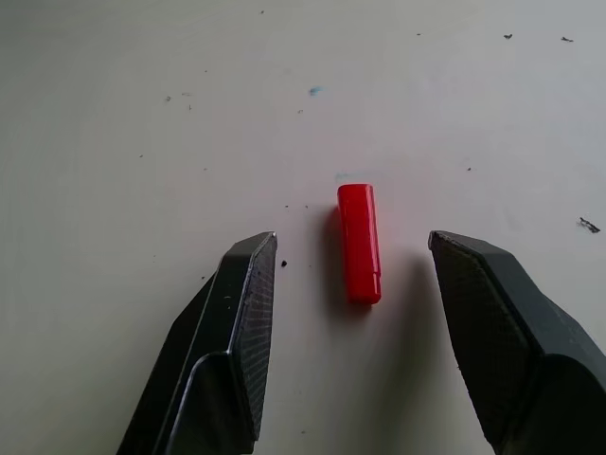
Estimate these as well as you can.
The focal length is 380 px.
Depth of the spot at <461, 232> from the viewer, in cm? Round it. 11 cm
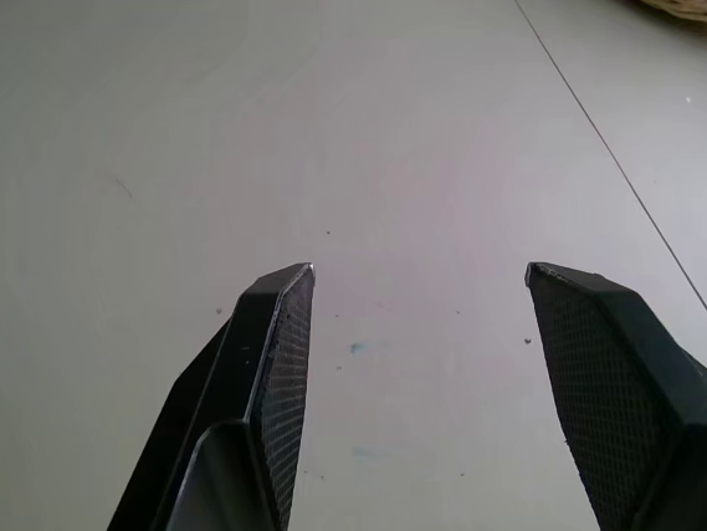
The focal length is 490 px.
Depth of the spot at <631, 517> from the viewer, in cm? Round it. 7 cm
